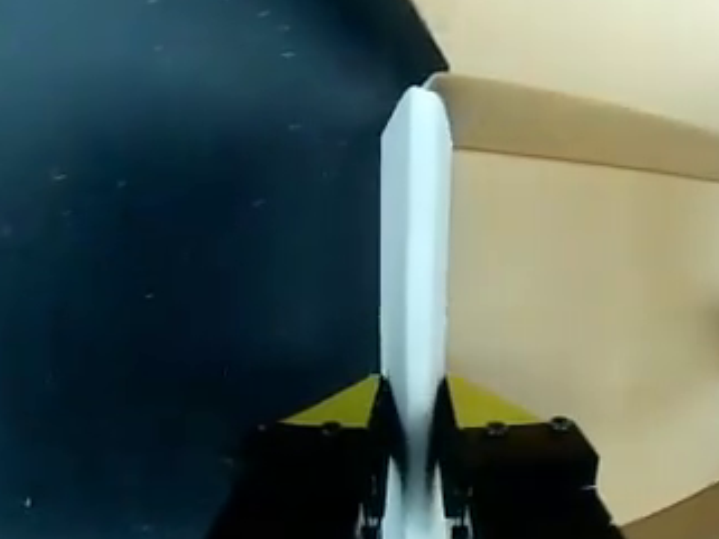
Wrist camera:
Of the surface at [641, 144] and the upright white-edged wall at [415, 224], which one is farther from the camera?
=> The surface at [641, 144] is more distant.
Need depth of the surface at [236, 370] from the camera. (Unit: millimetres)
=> Depth: 117 millimetres.
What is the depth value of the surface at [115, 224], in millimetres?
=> 111 millimetres.
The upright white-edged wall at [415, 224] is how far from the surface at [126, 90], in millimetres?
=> I get 86 millimetres.
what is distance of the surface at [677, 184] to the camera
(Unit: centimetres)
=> Estimated at 14.6 centimetres.
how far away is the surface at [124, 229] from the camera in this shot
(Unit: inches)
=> The depth is 4.4 inches.
